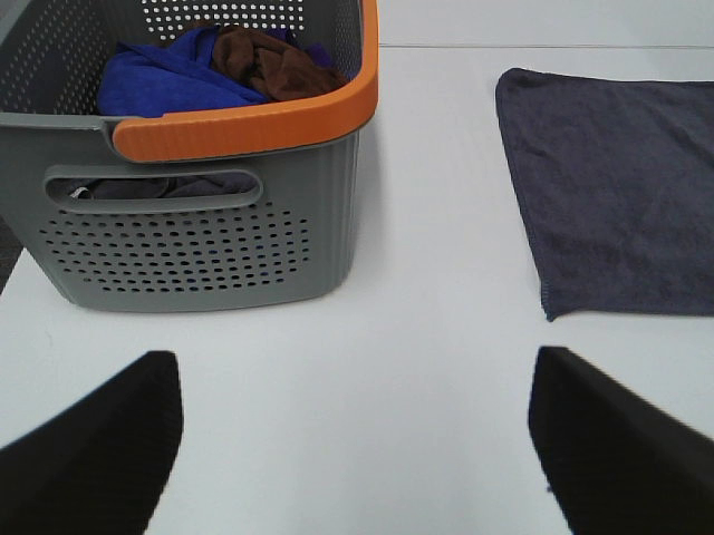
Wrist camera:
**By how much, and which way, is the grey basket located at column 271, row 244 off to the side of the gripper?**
left by 0.053 metres

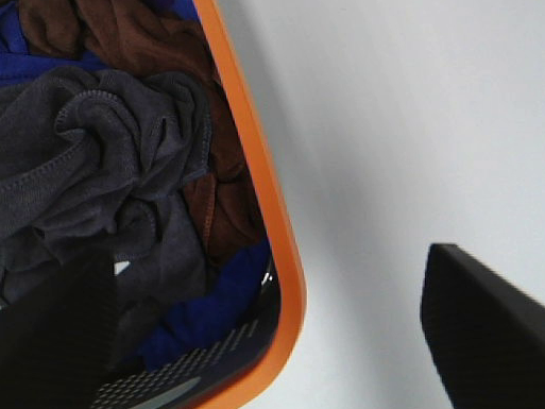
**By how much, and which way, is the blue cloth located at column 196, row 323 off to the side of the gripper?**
left by 0.047 metres

